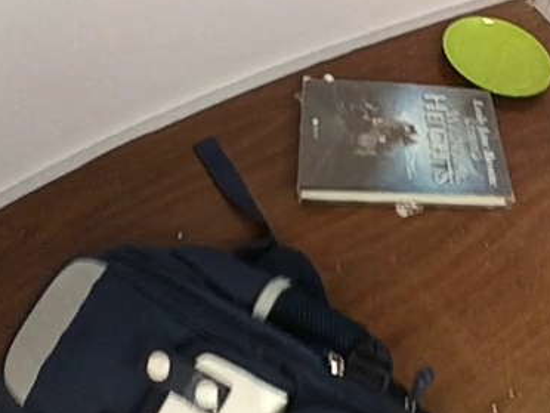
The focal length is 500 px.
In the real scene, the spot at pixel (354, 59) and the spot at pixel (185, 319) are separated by 15.6 inches, point to point.
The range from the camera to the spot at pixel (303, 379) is 11.8 inches.
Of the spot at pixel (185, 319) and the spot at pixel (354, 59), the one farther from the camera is the spot at pixel (354, 59).
